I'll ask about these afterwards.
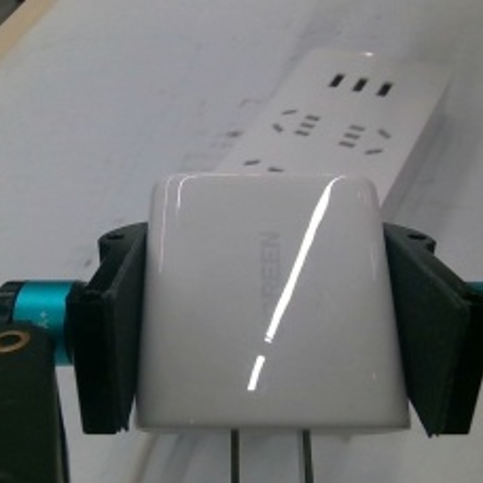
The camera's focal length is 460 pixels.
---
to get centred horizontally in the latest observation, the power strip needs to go left.
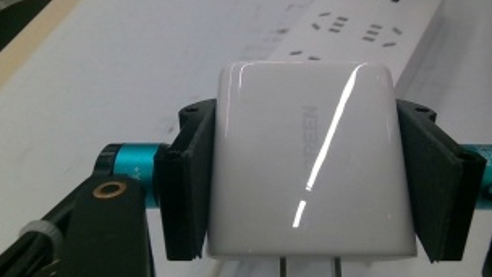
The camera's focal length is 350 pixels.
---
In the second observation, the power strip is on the right.
